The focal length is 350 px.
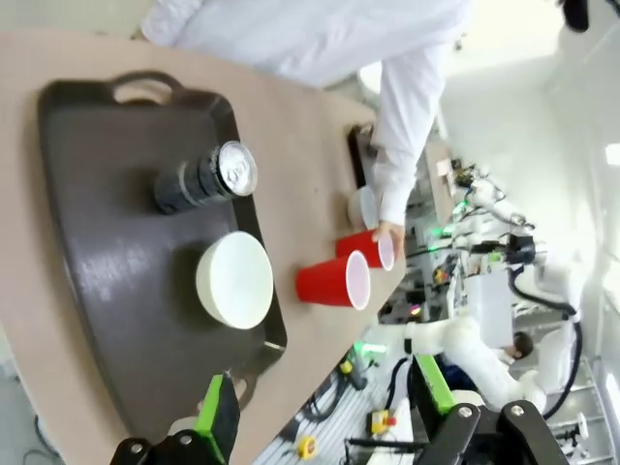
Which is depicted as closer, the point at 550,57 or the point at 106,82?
the point at 106,82

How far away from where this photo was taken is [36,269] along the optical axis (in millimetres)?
258

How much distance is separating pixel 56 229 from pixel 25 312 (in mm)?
85

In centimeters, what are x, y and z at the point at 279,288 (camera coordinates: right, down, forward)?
(-3.7, 7.7, 56.1)

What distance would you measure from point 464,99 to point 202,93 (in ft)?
16.136

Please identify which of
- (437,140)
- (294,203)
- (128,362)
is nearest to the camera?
(128,362)

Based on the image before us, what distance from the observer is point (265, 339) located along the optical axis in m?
0.507

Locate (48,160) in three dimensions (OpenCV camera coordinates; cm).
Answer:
(-24.5, -7.7, 27.2)

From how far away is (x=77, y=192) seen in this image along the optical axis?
30.3 centimetres

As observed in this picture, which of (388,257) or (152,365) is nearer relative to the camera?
(152,365)

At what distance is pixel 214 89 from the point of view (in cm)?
49.9

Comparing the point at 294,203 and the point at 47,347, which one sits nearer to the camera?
the point at 47,347

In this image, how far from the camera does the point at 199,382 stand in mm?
400

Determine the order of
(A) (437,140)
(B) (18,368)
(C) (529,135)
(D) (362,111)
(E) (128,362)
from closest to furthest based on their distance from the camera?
(B) (18,368)
(E) (128,362)
(D) (362,111)
(A) (437,140)
(C) (529,135)

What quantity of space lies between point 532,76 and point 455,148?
5.094ft

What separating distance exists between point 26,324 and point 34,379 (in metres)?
0.052

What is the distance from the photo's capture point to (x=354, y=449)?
0.923 meters

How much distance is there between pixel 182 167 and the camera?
0.340 meters

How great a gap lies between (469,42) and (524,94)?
125.9 centimetres

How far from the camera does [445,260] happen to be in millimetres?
2488

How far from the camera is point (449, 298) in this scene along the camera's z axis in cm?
250.6

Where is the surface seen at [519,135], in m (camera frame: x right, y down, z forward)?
(2.934, -1.417, 3.975)

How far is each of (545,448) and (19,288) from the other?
363mm
